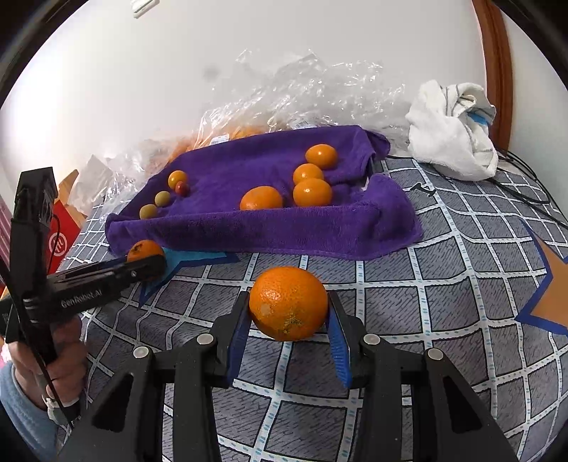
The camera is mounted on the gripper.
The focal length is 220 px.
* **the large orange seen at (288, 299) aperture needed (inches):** 1.5
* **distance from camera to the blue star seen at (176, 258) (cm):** 20.3
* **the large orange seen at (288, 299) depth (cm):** 10.0
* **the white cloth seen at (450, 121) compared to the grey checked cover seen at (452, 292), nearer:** grey checked cover
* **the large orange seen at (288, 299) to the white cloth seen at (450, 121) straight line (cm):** 26.1
